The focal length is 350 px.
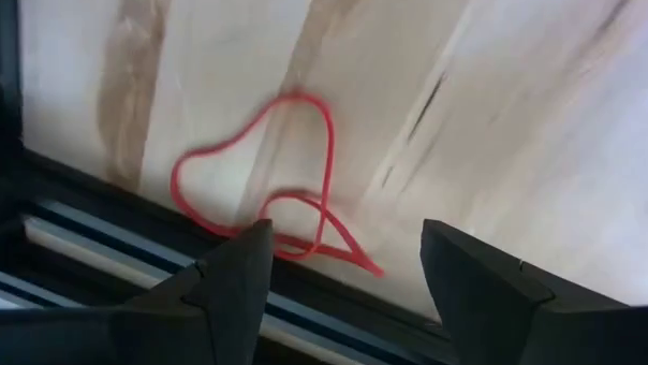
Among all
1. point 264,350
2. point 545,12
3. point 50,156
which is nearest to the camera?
point 545,12

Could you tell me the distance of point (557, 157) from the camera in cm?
11.8

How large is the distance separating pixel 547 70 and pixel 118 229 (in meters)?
0.173

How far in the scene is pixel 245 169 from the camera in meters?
0.137

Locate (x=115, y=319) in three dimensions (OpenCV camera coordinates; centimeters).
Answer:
(-2.1, 1.4, 3.4)

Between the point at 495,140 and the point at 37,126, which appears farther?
the point at 37,126

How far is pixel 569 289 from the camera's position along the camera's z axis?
6.5 centimetres

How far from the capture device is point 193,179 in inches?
5.63

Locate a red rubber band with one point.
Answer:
(274,190)

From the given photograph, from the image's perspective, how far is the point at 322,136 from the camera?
12.7cm

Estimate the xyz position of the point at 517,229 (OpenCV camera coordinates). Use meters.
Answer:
(0.073, 0.018, 0.133)

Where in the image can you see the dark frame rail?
(106,276)

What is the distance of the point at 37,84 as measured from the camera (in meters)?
0.134

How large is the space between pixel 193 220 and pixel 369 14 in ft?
0.355

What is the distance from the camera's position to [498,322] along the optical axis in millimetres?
70

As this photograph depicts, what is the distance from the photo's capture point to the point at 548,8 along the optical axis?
0.100 meters

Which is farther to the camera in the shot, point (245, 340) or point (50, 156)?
point (50, 156)

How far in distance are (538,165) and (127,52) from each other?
0.494 feet

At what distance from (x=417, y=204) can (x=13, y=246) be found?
0.187 m
